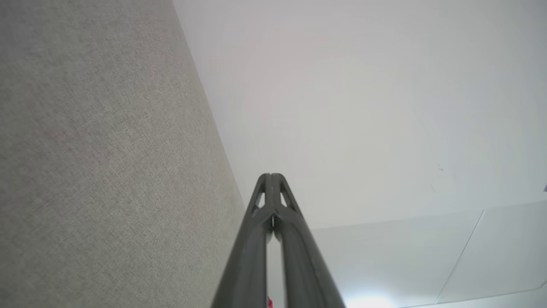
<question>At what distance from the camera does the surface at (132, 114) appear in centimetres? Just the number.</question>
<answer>19.3</answer>
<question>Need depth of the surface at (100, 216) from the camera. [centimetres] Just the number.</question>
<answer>15.0</answer>
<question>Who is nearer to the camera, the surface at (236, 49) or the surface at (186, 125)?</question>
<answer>surface at (186, 125)</answer>
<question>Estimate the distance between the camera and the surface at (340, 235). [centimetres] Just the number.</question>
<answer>87.6</answer>
